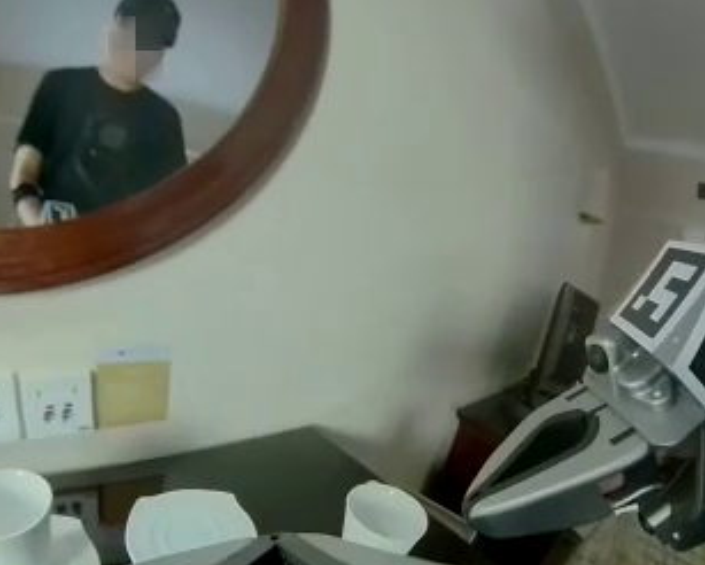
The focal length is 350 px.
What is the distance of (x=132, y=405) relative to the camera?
1.250 feet

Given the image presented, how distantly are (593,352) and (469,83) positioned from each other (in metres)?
0.85

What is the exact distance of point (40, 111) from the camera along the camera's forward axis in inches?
10.52

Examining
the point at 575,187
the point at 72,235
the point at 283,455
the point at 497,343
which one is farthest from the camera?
the point at 575,187

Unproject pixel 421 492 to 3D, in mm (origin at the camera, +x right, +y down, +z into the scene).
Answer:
(280, 745, 1128)

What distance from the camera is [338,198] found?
0.60 metres

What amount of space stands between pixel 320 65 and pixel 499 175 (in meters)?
0.70

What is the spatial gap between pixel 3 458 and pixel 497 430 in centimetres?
122.7

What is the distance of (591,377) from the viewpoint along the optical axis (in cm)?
20.8

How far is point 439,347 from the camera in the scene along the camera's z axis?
0.95m

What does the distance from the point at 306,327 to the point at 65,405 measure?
391 mm

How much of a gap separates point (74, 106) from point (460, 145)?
2.593ft

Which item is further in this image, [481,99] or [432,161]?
[481,99]

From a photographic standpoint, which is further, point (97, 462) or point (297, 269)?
point (297, 269)

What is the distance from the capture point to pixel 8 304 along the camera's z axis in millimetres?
266

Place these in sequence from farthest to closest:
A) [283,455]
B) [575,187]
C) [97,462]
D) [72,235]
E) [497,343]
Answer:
[575,187]
[497,343]
[283,455]
[97,462]
[72,235]

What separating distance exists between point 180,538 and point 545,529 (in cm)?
33.7

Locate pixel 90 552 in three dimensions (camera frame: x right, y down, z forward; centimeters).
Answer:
(-24.1, 25.1, 20.3)

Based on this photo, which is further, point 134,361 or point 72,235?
point 134,361

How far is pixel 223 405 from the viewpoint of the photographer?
488 millimetres

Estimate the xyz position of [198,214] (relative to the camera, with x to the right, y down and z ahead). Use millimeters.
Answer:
(-184, -89, 404)

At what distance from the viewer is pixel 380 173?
0.66 m

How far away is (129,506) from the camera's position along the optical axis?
0.966 ft
